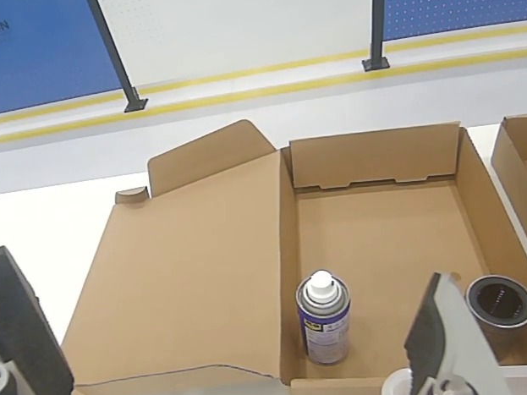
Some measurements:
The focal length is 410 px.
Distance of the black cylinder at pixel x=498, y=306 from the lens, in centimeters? Roughly 33.1 centimeters.
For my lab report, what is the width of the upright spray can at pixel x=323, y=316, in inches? Close to 1.6 inches.
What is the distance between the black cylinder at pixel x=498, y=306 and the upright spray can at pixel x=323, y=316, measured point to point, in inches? Roughly 5.9 inches.
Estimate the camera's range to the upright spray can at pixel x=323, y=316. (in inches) I'd estimate 12.8 inches.
